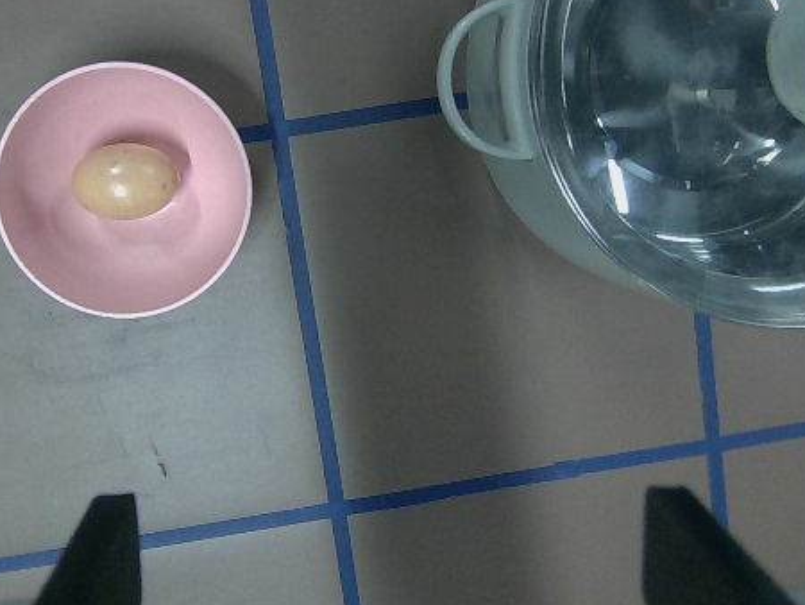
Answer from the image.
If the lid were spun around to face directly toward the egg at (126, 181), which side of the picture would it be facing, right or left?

Left

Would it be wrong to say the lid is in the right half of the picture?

No

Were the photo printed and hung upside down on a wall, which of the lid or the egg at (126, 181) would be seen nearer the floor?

The lid

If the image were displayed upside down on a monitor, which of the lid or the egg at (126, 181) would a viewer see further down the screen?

The lid

